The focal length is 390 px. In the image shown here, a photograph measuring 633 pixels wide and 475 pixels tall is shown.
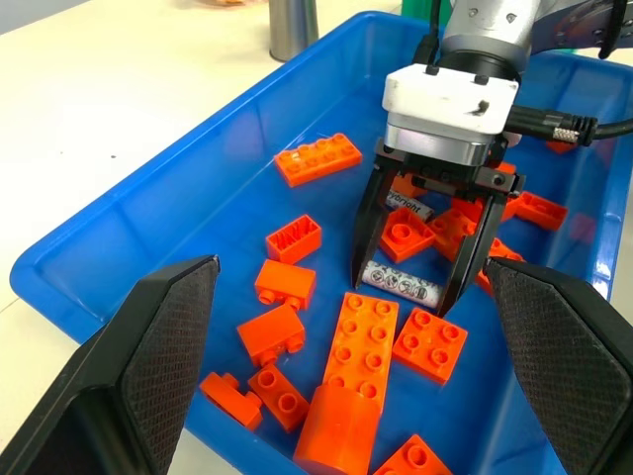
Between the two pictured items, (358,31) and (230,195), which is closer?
(230,195)

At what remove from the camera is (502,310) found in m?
0.094

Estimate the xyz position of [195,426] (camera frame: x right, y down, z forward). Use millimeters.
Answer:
(-41, 63, 131)

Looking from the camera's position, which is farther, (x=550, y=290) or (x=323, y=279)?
(x=323, y=279)

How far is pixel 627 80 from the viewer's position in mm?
279

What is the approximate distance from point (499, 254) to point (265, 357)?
0.147 metres

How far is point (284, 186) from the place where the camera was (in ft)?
0.932

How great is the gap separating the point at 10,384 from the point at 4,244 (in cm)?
10.6

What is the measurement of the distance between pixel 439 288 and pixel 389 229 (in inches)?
2.01

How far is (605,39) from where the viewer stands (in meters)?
0.185

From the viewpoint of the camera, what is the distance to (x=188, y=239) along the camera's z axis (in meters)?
0.251

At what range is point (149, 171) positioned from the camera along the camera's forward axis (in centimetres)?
21.1

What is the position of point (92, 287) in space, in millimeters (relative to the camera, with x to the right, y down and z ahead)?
(-118, 25, 202)

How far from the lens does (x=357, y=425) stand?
0.513ft

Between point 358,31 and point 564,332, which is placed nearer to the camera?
point 564,332

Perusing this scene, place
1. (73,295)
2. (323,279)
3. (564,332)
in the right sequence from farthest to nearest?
(323,279) → (73,295) → (564,332)

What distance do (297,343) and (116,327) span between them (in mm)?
141

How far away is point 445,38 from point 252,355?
190 millimetres

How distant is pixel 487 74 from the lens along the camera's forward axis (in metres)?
0.187

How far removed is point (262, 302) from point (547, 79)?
0.934ft

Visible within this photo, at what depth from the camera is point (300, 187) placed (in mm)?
283

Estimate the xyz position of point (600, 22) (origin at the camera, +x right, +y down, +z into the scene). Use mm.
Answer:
(134, -103, 181)

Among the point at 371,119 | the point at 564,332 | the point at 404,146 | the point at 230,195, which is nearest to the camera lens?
the point at 564,332
